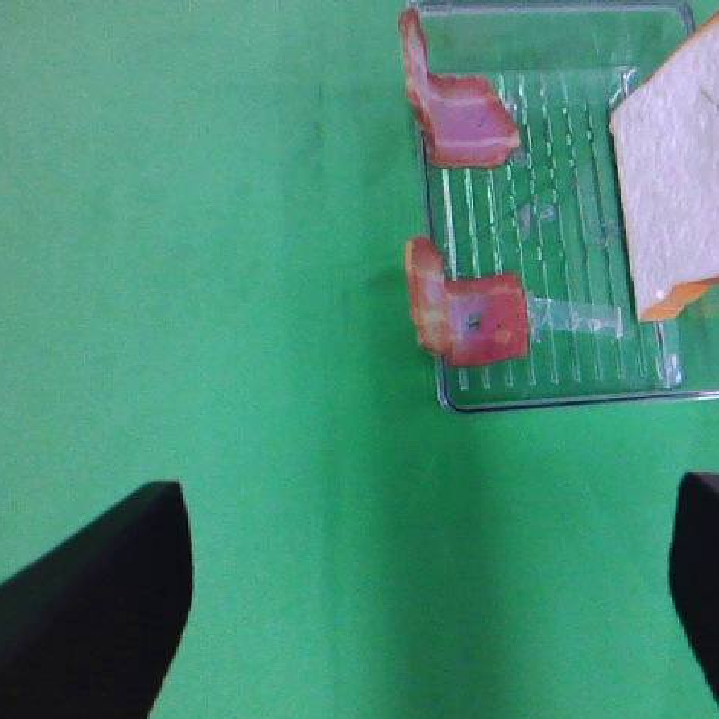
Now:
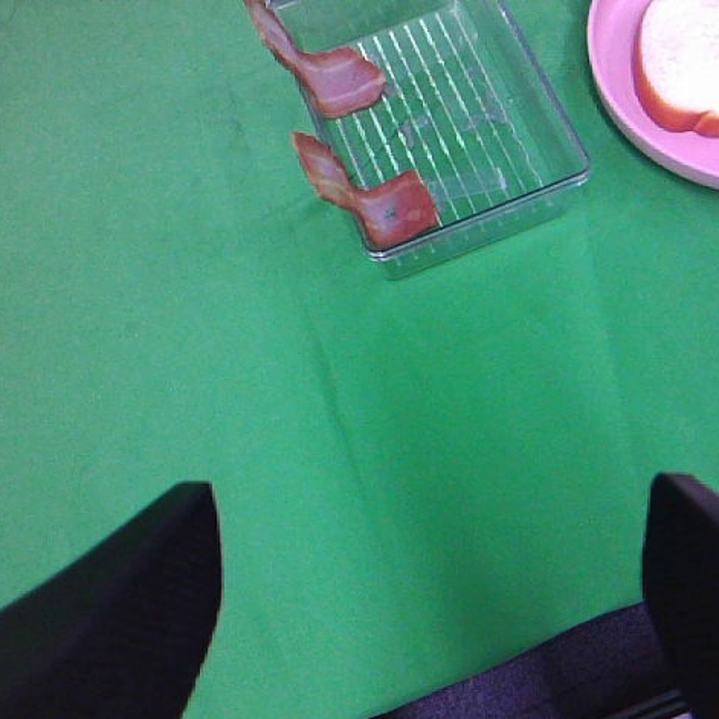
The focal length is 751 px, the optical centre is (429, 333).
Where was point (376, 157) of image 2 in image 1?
[477, 237]
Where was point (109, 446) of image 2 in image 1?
[34, 512]
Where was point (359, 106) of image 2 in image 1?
[477, 164]
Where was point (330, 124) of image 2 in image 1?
[434, 174]
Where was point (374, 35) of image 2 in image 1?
[520, 74]
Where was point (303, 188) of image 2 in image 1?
[375, 248]
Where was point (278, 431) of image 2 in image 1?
[254, 561]
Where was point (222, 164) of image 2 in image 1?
[283, 176]
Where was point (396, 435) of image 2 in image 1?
[395, 615]
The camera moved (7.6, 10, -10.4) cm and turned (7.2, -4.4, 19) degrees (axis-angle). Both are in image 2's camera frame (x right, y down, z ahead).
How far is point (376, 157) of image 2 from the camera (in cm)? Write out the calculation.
Match in image 1: (477, 237)
Lens distortion: small
With the camera's turn undone = (477, 237) rotated by (-7.2, 4.4, -19) degrees = (515, 310)
Disparity in y = 310 - 157 = 153 px
Pixels from centre = 310 - 333 = -23 px
Depth = (focal length * move down - pixels from centre * move ahead) / disparity = (751 * 10 - (-23) * (-10.4)) / 153 = (7510 - 239.2) / 153 = 7270.8 / 153 = 47.5 cm
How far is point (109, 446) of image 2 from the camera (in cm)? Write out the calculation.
Match in image 1: (34, 512)
Lens distortion: small
With the camera's turn undone = (34, 512) rotated by (-7.2, 4.4, -19) degrees = (182, 719)
Disparity in y = 719 - 446 = 273 px
Pixels from centre = 719 - 333 = 386 px
Depth = (focal length * move down - pixels from centre * move ahead) / disparity = (751 * 10 - 386 * (-10.4)) / 273 = (7510 - (-4014.4)) / 273 = 11524.4 / 273 = 42.2 cm
